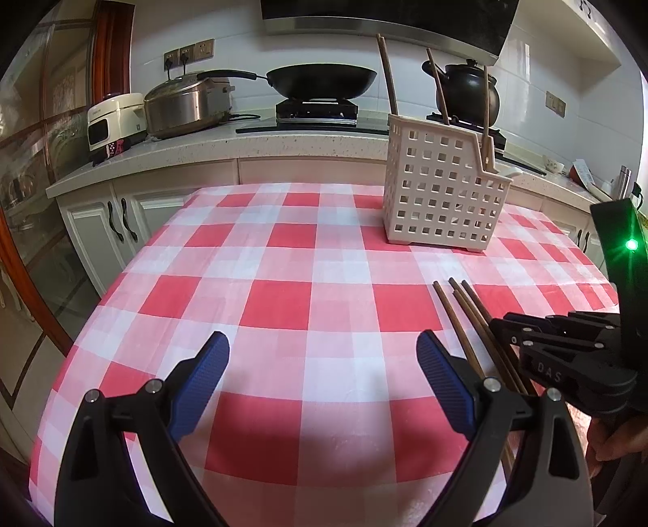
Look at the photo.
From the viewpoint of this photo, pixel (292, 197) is 40.0 centimeters away.
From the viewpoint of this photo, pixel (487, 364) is 15.6 centimeters away.
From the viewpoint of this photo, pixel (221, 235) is 30.1 centimeters away.
